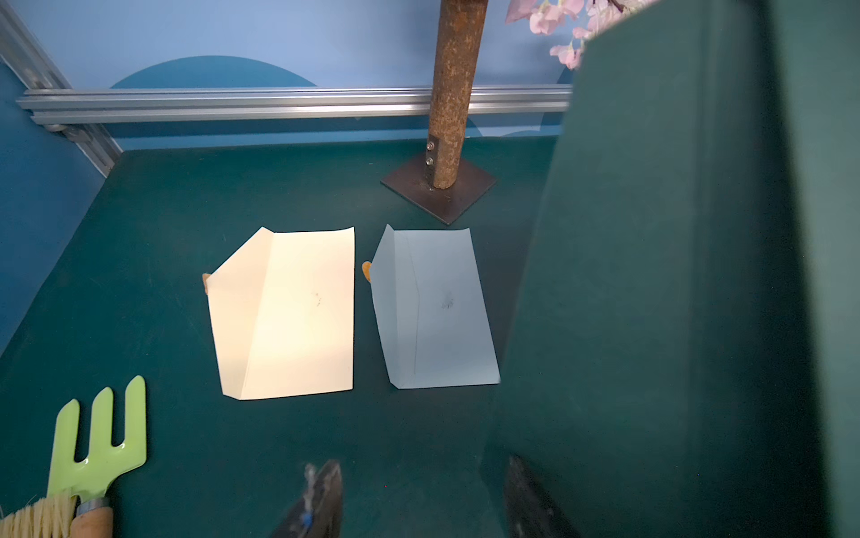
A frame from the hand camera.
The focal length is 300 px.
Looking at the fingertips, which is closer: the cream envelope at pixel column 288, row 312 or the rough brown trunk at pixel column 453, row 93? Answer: cream envelope
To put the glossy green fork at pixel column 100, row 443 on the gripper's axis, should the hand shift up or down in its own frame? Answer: down
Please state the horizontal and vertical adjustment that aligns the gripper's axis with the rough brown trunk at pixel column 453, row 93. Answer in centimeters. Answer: right: 3.6 / up: 12.4
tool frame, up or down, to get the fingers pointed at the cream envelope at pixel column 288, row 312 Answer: down
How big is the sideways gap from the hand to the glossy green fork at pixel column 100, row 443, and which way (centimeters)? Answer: left: 29.1
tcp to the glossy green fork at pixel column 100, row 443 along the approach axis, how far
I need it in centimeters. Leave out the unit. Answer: 12.1
